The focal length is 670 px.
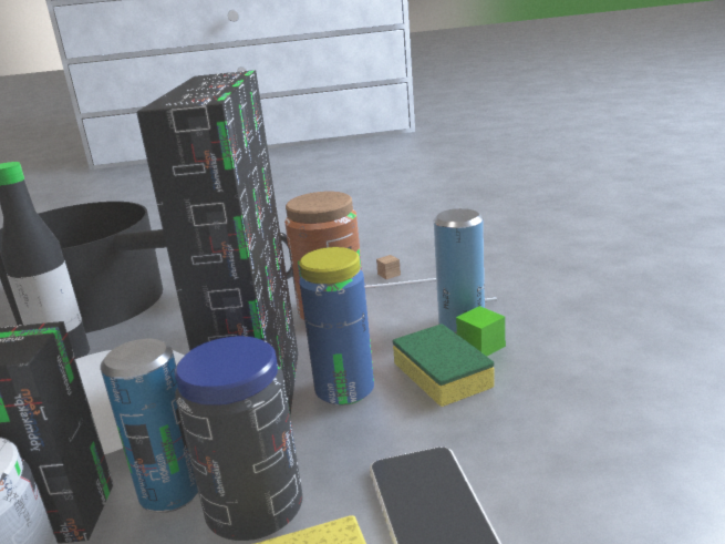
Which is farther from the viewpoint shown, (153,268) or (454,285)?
(153,268)

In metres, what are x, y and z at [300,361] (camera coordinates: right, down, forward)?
(-0.068, 0.098, 0.729)

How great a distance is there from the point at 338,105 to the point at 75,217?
0.877 meters

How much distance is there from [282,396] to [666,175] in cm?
99.6

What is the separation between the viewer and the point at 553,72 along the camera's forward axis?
2.483 metres

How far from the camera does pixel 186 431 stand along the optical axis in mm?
467

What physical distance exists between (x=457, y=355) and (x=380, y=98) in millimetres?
1172

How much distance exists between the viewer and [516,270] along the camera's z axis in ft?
2.936

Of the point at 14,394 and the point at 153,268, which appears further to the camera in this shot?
the point at 153,268

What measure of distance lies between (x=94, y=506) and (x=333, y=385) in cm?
22.6

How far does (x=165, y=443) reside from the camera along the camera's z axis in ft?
1.659

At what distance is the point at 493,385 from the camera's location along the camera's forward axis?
64.6cm

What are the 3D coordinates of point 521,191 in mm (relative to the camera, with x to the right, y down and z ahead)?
(290, -147, 1210)

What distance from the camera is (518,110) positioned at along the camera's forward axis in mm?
1894

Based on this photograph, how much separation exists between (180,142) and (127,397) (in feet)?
0.615

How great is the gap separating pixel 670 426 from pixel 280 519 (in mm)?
339

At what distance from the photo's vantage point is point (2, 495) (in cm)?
42.0

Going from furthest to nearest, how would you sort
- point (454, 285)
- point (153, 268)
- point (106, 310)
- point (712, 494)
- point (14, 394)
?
point (153, 268)
point (106, 310)
point (454, 285)
point (712, 494)
point (14, 394)

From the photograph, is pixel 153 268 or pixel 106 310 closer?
pixel 106 310

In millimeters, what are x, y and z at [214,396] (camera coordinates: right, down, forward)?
(-99, 82, 443)

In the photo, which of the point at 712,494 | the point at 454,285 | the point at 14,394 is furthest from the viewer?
the point at 454,285

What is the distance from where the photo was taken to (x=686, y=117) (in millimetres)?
1618

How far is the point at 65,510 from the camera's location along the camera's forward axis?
49.8cm
